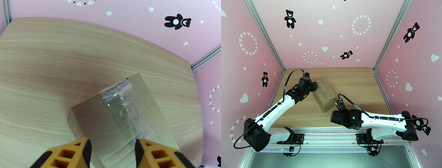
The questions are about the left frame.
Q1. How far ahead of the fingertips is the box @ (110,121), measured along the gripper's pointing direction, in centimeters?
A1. 5.4

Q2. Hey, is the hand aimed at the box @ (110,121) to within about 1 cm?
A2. nope

